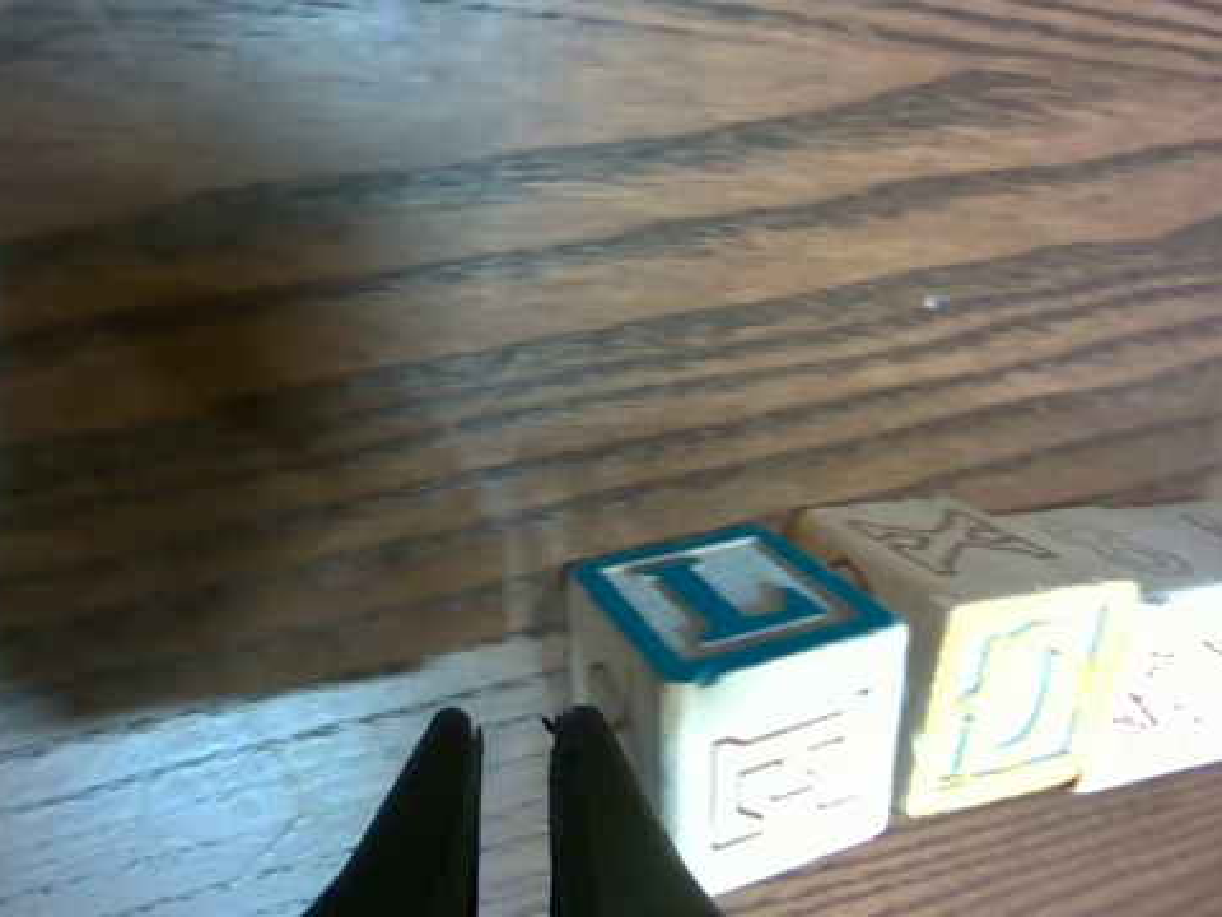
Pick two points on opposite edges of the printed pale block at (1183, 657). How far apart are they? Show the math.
True size ≈ 3.8 cm
Edges: (1148, 510), (1209, 763)
Size in pixels = sqrt((1209 - 1148)^2 + (763 - 510)^2) = 260 px
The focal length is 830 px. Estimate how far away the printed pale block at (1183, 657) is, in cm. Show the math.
Depth = focal length * true size / size in pixels = 830 * 3.8 / 260 = 12.1 cm
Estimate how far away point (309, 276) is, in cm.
8.9
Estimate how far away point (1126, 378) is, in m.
0.132
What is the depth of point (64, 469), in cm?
8.7
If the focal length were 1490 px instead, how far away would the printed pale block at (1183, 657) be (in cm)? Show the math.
Depth = focal length * true size / size in pixels = 1490 * 3.8 / 260 = 21.8 cm
